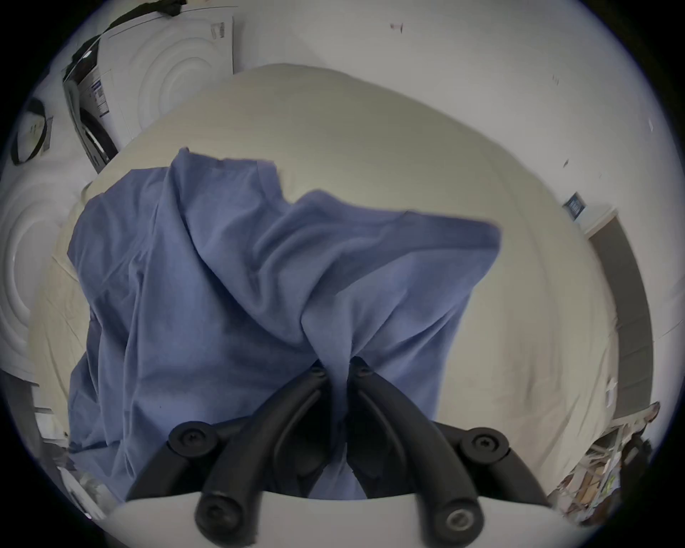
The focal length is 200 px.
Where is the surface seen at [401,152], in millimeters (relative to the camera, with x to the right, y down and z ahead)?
(86, -179, 253)

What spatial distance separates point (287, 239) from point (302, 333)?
0.072m

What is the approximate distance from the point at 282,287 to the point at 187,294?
7.5 cm

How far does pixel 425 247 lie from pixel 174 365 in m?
0.228

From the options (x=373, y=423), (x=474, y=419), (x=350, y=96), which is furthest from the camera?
(x=350, y=96)

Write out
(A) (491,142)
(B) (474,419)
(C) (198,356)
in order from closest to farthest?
(C) (198,356), (B) (474,419), (A) (491,142)

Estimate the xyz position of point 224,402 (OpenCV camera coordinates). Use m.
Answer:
(-0.076, 0.083, 0.099)

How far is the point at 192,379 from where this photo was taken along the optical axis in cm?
10.1

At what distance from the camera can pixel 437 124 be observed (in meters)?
0.374

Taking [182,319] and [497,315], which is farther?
[497,315]

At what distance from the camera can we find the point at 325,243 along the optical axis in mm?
158

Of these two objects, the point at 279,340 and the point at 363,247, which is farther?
the point at 363,247

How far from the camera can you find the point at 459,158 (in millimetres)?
306

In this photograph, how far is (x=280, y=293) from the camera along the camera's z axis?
13.5cm

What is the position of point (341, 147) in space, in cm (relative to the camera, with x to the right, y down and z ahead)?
(-0.1, -16.4, 22.7)

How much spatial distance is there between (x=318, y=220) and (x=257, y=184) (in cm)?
7.0

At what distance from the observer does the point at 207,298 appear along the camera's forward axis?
123 millimetres

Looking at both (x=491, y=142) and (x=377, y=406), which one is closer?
(x=377, y=406)

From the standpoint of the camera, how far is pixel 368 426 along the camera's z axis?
6.7cm

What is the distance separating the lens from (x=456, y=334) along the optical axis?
15.8 cm

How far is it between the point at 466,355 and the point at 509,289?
0.120 m

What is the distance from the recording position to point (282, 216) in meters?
0.157

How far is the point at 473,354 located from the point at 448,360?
34 mm
